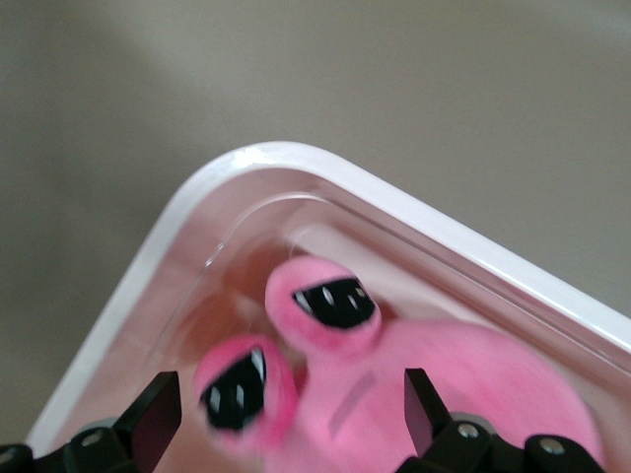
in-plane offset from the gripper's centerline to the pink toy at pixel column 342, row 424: 1.0 inches right and 1.9 inches down
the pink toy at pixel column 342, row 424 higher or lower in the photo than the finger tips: lower
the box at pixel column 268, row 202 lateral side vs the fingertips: left
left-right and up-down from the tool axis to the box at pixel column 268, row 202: 0.7 inches left and 2.9 inches up
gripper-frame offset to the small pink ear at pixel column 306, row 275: 0.2 inches right, 1.2 inches up and 2.6 inches forward
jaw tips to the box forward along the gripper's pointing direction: 2.6 inches
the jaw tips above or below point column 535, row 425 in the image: above
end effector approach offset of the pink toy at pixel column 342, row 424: 1.6 inches
